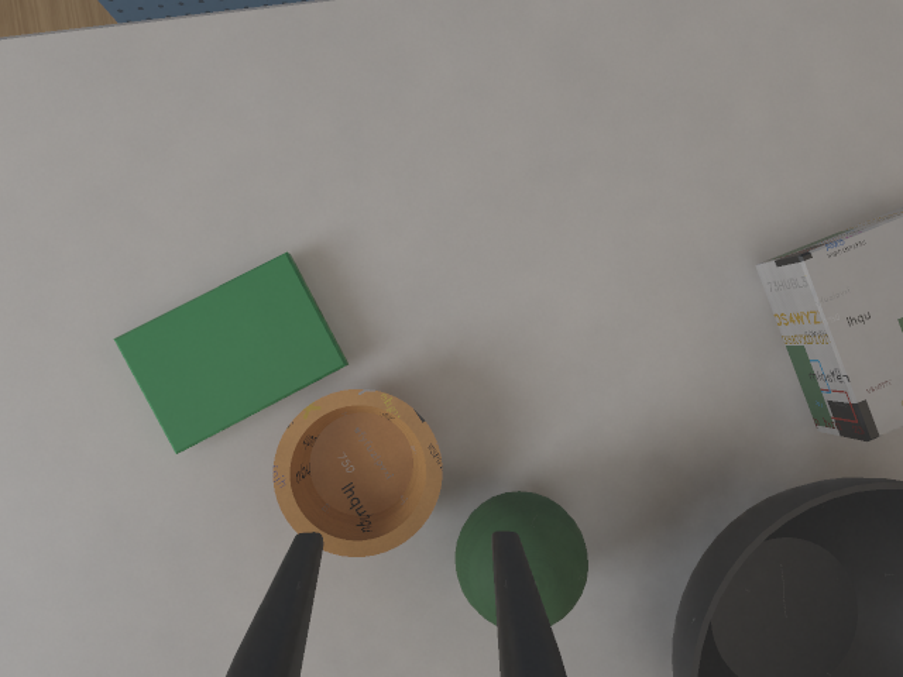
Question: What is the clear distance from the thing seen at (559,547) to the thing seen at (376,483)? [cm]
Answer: 1.0

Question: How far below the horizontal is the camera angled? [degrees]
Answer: 85

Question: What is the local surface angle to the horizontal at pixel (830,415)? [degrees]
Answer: 90

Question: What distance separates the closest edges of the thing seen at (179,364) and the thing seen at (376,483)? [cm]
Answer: 0.8

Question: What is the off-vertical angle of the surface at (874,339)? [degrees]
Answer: 90

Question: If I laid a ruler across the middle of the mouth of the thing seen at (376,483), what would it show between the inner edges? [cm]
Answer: 4.1

